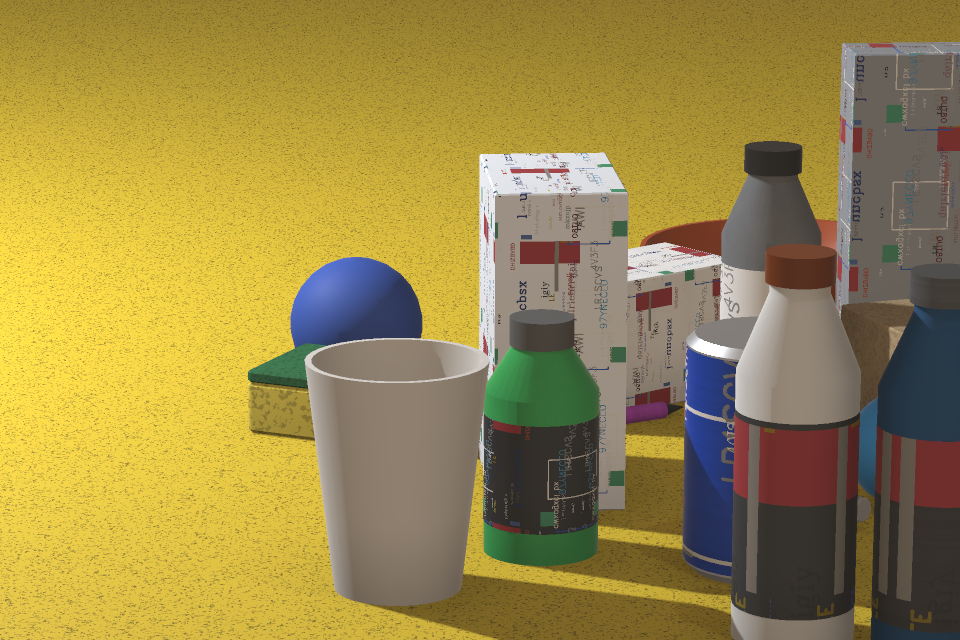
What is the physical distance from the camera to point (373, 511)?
61.41 inches

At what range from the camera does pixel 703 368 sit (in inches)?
62.58

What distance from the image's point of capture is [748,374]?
1.496 meters

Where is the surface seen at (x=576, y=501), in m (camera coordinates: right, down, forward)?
(0.044, 0.083, 1.630)

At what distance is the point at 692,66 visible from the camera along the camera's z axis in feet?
9.821

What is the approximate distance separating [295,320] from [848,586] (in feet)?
1.622

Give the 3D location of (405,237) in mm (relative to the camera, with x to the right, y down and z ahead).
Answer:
(-49, -54, 2327)

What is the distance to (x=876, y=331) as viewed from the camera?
1833 millimetres

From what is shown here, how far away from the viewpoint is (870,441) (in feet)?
5.585

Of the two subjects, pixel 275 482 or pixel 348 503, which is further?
pixel 275 482

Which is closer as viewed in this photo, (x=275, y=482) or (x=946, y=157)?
(x=275, y=482)

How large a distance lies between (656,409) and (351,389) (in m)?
0.367

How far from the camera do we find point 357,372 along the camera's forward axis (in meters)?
1.611

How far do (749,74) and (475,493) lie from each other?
1263 mm

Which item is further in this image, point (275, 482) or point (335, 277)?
point (335, 277)

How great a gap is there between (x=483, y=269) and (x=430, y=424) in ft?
0.744

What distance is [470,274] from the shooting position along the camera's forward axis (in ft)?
7.285
